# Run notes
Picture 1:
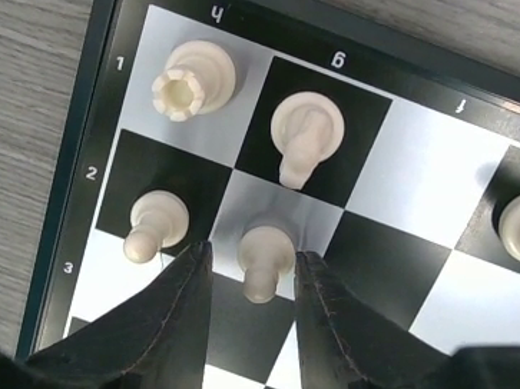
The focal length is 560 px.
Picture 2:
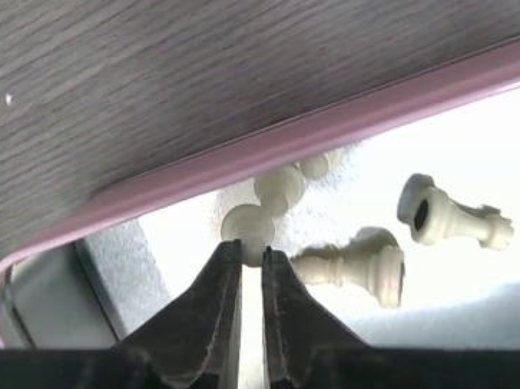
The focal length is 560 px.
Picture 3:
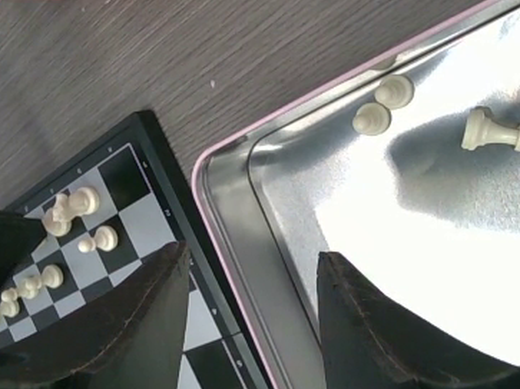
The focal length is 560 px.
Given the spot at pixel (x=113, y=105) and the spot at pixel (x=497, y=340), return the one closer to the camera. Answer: the spot at pixel (x=497, y=340)
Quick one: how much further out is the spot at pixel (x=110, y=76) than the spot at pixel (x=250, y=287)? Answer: roughly 79mm
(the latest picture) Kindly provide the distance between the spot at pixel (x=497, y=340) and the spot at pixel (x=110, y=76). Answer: roughly 267mm
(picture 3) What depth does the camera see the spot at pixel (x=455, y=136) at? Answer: roughly 253mm
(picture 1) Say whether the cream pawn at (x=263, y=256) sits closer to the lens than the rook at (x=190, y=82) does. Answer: no
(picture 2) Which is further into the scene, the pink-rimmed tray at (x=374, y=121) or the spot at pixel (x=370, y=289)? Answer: the spot at pixel (x=370, y=289)
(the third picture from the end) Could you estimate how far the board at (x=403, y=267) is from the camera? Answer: roughly 154mm
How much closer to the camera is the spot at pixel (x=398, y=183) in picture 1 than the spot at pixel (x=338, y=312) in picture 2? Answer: 47mm
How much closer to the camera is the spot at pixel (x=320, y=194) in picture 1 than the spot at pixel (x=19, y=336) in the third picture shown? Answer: 273mm
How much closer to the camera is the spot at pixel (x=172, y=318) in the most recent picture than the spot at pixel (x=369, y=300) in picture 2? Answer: 67mm
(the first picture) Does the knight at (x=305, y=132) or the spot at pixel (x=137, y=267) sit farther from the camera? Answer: the spot at pixel (x=137, y=267)
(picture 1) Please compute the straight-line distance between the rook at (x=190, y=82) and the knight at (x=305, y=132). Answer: roughly 26mm
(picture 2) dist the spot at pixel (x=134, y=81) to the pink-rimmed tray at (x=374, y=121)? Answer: roughly 92mm
